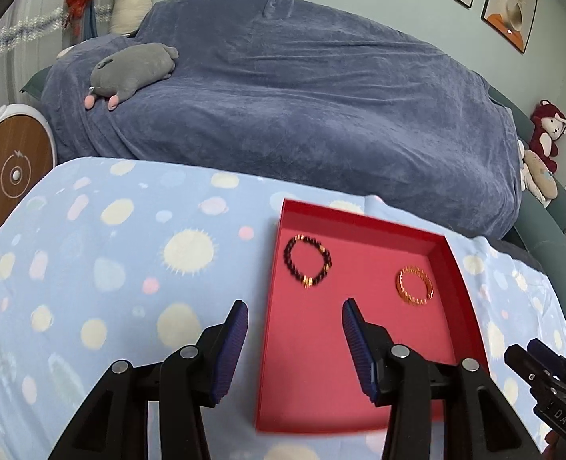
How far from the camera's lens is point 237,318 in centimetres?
10.5

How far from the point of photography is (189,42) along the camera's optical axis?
3.029ft

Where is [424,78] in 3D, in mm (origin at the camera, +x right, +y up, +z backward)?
(709, 790, -929)

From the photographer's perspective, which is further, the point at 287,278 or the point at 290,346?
the point at 287,278

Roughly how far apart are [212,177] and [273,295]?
0.224m

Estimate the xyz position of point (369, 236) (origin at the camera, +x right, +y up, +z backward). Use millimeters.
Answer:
(115, -8, -316)

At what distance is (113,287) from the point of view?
217 millimetres

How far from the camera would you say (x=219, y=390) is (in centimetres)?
6.7

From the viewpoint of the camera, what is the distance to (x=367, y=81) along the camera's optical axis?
924mm

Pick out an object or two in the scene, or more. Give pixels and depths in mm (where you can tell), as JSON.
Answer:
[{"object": "blue spotted cloth", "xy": [133, 260], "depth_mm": 248}, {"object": "gold bracelet", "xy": [414, 285]}, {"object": "grey plush", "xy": [133, 71], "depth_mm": 678}, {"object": "red tray", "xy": [459, 284], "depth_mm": 253}, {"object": "dark blue blanket", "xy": [313, 100], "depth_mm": 883}, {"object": "dark beaded bracelet", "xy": [307, 260]}]

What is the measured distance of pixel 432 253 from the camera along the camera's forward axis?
321 mm

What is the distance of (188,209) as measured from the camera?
320 millimetres

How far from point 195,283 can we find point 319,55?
110.5 cm

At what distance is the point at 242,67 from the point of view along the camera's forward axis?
0.935m

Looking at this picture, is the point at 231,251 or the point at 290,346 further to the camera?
the point at 231,251

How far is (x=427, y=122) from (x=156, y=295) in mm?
1222

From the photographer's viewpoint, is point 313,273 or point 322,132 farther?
point 322,132

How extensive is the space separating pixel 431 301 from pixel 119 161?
563mm
